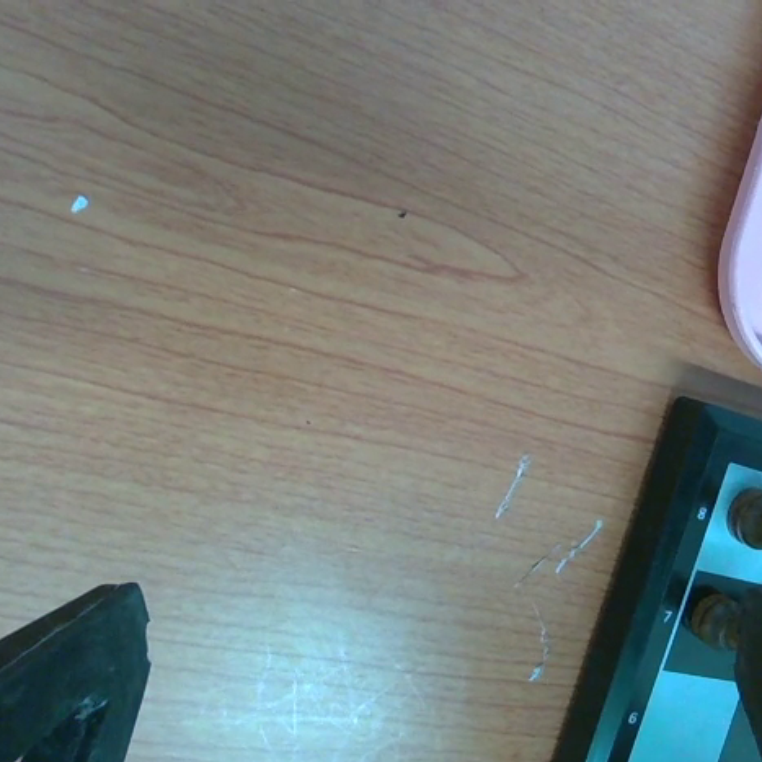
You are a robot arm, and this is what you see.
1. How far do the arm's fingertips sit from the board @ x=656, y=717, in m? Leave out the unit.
0.128
